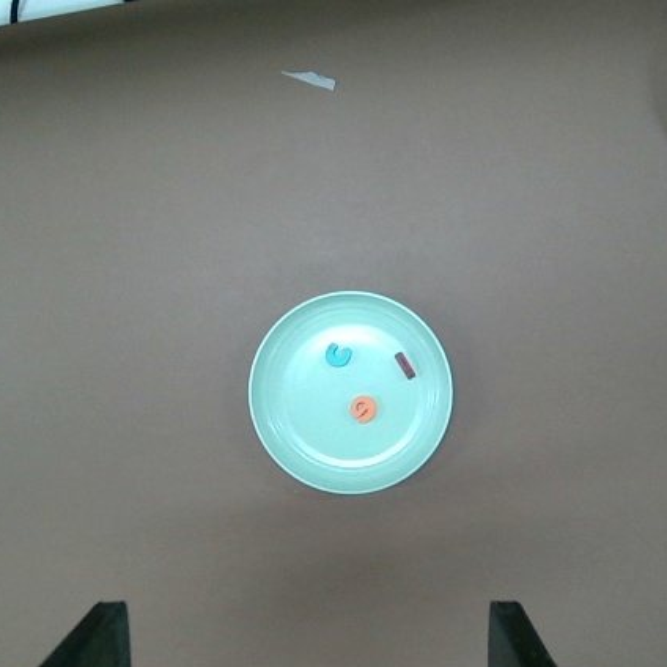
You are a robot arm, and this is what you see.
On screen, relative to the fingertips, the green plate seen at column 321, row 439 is higher.
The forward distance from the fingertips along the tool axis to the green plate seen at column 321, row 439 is 44.5cm.
